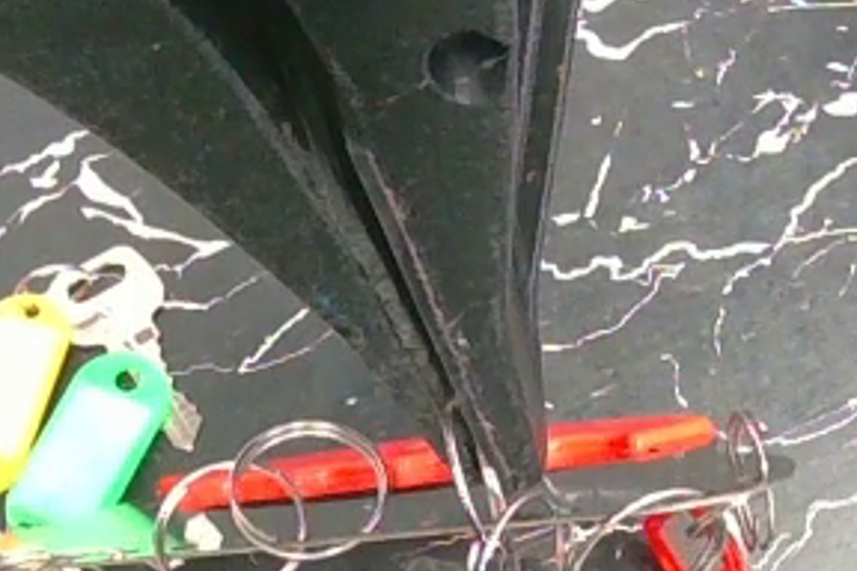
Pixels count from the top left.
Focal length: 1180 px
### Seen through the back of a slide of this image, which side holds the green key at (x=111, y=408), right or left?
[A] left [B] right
B

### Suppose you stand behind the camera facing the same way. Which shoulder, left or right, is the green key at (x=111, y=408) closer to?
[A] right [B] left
B

